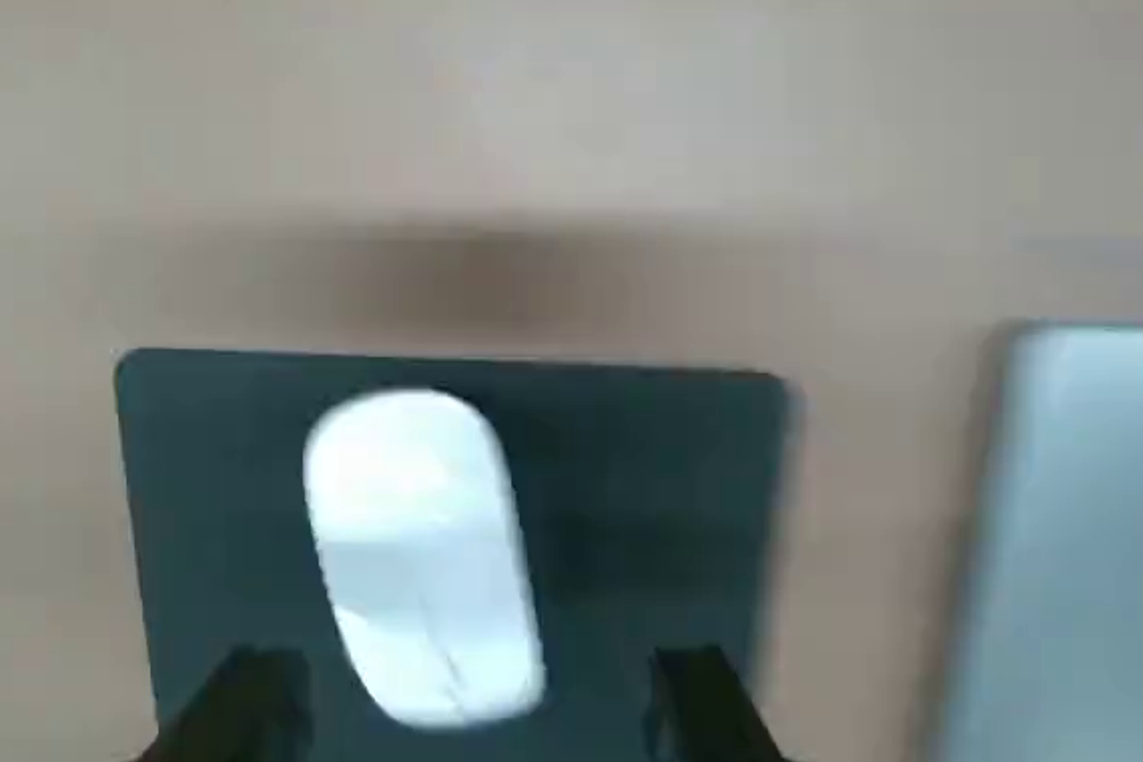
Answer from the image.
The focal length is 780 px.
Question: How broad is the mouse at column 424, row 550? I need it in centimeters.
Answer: 5.8

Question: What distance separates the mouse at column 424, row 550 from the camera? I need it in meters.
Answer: 0.223

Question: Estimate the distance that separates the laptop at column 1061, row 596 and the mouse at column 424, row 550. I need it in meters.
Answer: 0.199

